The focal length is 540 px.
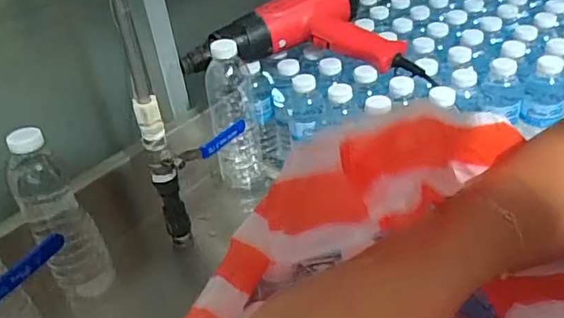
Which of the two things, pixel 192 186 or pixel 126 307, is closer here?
pixel 126 307

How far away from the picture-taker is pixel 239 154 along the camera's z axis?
0.72 metres

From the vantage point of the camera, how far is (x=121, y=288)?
2.228 ft

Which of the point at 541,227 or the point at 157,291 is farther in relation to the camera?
the point at 157,291

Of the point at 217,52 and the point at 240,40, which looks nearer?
the point at 217,52

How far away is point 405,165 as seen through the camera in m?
0.24

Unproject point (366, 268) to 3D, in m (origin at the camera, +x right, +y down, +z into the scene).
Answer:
(0.040, 0.052, 0.252)

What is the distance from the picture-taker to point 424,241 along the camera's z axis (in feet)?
0.83

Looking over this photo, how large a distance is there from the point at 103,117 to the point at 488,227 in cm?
63.0

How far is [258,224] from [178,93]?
40.9 cm

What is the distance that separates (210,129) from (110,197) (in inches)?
6.58

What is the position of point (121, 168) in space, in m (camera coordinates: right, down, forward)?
(-0.194, 0.011, 0.654)

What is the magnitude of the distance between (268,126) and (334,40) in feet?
0.61

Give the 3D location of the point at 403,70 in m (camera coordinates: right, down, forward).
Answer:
(0.162, -0.117, 0.709)

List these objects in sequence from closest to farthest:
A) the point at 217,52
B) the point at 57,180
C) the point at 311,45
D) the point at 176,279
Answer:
the point at 57,180 < the point at 217,52 < the point at 176,279 < the point at 311,45

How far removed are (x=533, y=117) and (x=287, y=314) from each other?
0.59m

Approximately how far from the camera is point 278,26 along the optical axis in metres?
0.75

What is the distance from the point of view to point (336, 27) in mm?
725

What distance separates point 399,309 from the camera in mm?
231

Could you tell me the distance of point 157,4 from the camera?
2.259 ft

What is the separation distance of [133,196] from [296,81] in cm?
25.5

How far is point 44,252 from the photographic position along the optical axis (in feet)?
1.59

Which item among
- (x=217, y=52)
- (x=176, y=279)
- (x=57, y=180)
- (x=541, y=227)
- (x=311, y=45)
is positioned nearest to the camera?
(x=541, y=227)
